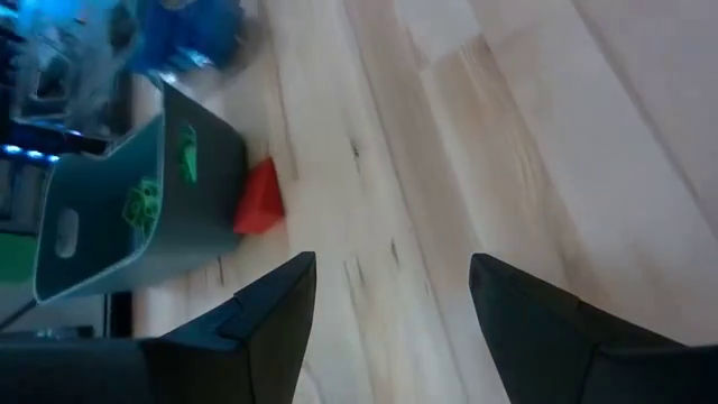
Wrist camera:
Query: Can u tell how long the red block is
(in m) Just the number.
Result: 0.055
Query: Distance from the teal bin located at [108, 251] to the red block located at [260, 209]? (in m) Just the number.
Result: 0.223
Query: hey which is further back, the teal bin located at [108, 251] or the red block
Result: teal bin
